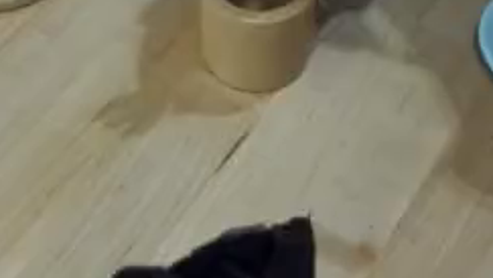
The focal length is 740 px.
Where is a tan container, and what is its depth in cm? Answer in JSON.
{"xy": [258, 37], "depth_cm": 35.1}
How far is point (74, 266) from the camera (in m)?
0.340
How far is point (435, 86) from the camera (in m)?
0.404
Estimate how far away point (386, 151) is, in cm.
38.3
